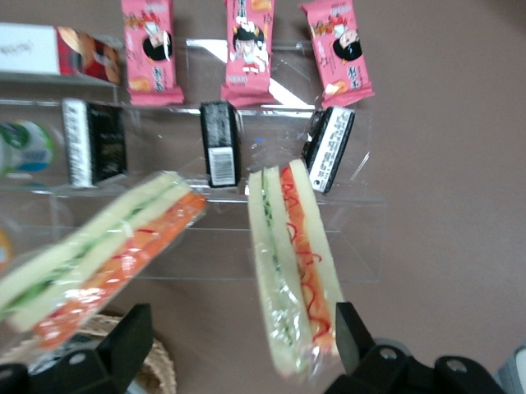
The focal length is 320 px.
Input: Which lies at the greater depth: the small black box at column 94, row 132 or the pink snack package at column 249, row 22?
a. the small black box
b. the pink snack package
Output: b. the pink snack package
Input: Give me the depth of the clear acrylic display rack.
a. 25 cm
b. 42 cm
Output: b. 42 cm
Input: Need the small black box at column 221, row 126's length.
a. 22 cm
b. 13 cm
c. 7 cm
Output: c. 7 cm
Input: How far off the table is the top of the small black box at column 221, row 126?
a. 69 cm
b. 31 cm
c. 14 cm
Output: c. 14 cm
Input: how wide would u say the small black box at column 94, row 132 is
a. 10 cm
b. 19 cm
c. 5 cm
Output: c. 5 cm
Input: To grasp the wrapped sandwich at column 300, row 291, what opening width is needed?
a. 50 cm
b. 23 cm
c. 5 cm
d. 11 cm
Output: c. 5 cm
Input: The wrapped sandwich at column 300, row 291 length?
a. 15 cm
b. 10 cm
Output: a. 15 cm
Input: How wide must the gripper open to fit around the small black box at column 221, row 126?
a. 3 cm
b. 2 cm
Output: a. 3 cm
